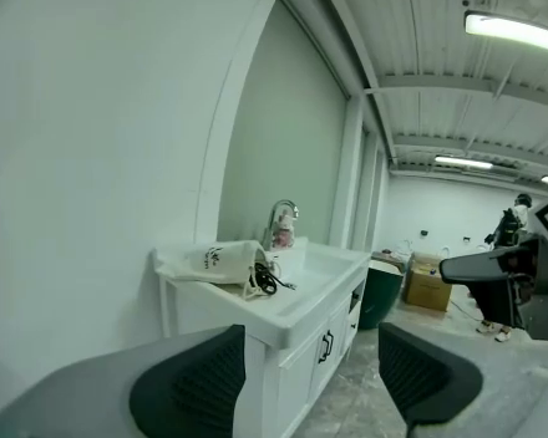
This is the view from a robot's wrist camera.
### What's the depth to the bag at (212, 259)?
About 0.504m.

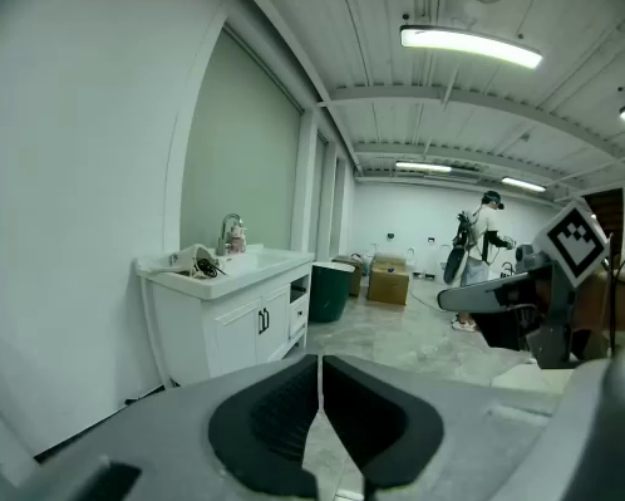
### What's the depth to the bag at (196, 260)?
About 0.619m.

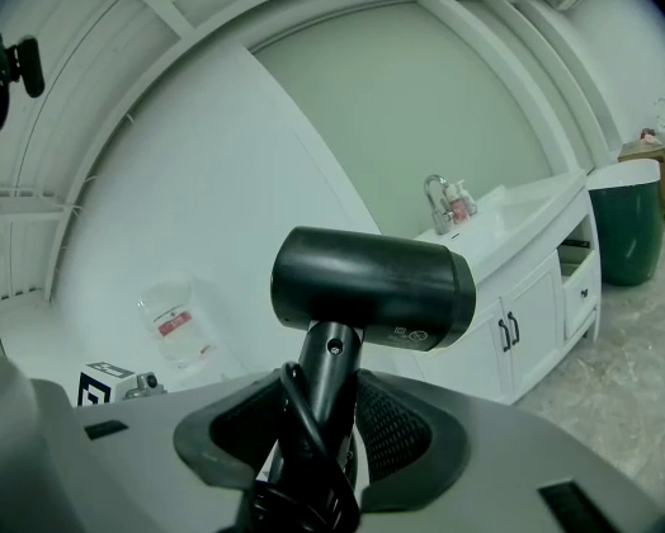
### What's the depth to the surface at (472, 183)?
About 0.999m.

